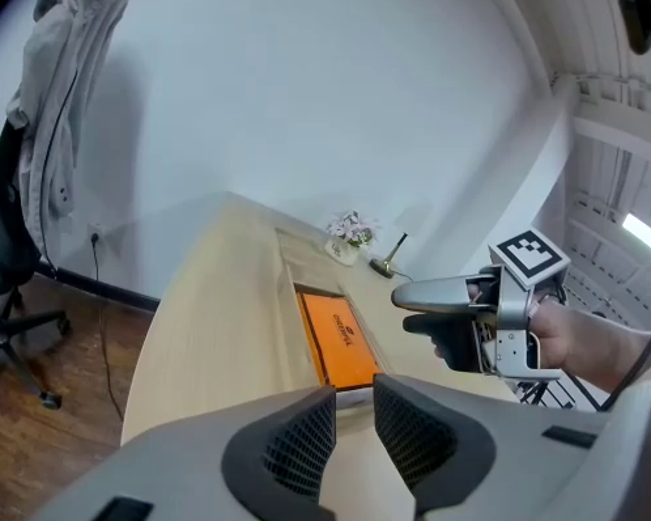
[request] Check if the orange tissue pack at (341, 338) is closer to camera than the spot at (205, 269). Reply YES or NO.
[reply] YES
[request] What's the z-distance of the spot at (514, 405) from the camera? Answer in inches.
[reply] 1.7 inches
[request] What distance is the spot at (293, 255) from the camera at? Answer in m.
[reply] 0.377 meters
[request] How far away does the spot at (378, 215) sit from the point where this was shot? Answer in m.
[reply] 1.027 meters
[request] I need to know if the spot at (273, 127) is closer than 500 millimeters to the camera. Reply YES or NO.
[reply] NO
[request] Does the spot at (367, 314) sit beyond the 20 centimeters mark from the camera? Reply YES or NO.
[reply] YES
